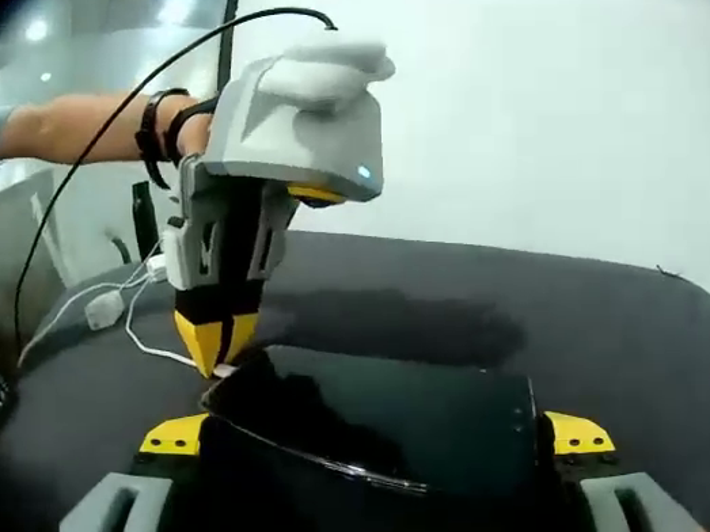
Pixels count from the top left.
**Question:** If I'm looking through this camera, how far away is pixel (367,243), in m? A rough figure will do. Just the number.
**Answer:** 0.54

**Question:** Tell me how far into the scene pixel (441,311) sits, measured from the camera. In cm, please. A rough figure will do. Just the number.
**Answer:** 23

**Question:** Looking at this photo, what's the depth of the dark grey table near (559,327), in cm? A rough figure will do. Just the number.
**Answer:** 17

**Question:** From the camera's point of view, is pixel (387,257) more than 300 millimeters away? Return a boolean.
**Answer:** true

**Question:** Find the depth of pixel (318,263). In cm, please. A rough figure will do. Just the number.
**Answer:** 42

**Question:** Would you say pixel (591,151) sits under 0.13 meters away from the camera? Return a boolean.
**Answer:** false

